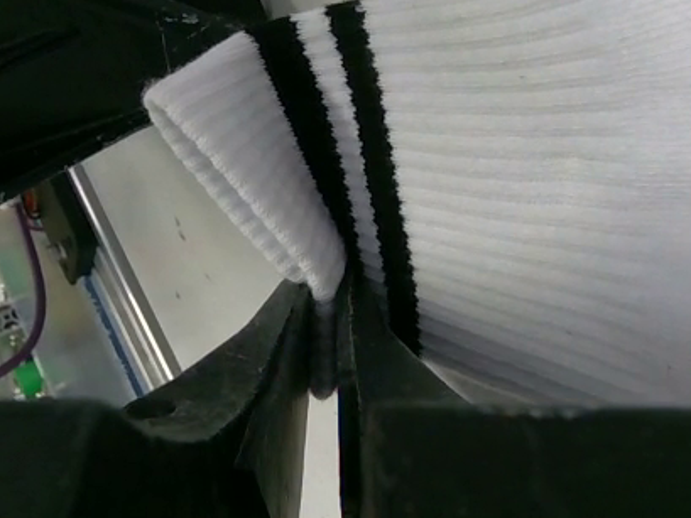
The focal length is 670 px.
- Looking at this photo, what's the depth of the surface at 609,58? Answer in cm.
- Roughly 8.3 cm.
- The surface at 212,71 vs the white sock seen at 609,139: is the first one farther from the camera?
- yes
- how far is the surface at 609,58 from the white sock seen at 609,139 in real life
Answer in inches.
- About 0.4 in.
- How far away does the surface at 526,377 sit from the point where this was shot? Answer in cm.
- It's about 11.8 cm away.
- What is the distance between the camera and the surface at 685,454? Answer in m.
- Around 0.033 m.
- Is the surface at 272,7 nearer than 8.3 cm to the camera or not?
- no
